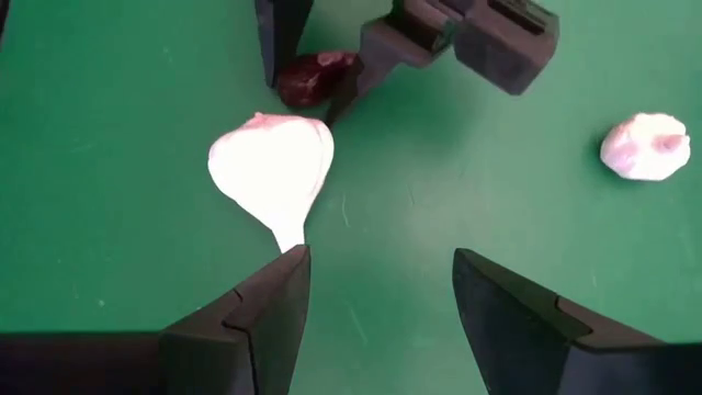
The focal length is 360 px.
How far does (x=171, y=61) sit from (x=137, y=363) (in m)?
0.226

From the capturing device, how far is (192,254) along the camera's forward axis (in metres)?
0.198

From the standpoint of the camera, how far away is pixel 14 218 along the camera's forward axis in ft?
0.677

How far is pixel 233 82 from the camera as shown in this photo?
0.697ft

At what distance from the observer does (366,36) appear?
0.488 ft

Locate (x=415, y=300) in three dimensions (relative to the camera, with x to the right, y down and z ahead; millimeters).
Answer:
(34, 53, 188)

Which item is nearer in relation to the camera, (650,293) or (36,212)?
(650,293)

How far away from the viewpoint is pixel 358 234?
19.5 cm

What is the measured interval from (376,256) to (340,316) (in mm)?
37

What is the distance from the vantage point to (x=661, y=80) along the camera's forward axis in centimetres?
19.9

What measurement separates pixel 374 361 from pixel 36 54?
27.7 centimetres

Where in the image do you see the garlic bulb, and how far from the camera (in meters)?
[272,165], 0.160 meters

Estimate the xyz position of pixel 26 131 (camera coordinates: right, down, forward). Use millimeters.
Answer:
(-198, -42, 214)

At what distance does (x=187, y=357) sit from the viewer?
0.038 meters

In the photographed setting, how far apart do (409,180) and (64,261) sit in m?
0.202

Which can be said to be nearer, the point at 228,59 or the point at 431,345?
the point at 431,345

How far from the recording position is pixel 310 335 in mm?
188
